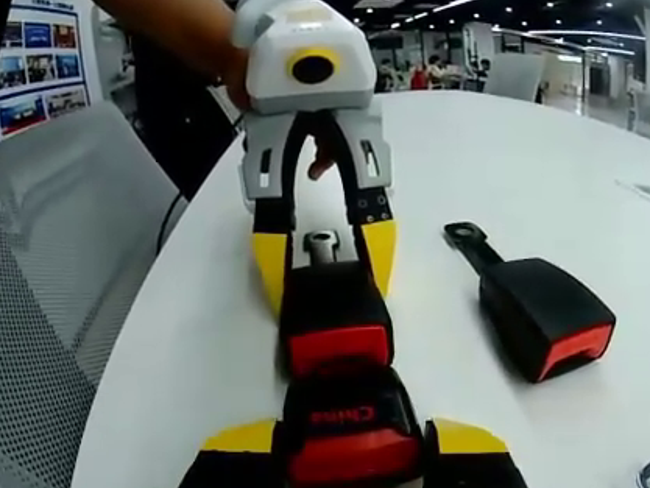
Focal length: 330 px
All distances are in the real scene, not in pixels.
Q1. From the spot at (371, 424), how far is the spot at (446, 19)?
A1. 675.9 centimeters

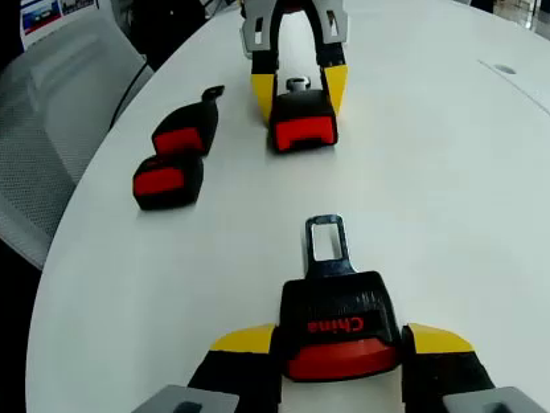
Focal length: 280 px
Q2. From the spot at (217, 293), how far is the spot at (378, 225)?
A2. 10.4 centimeters

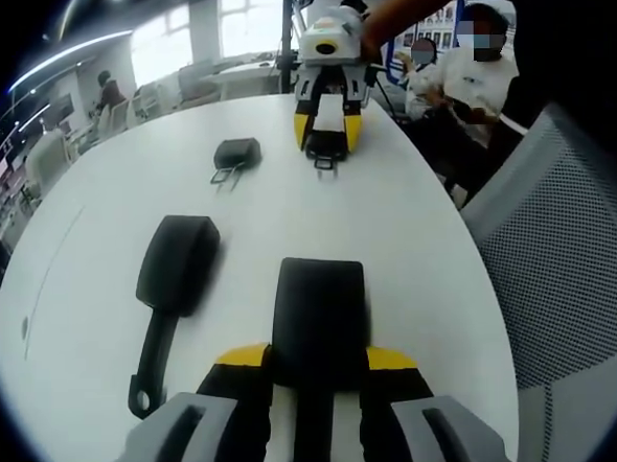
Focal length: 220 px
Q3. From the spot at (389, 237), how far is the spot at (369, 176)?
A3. 9.1 centimeters

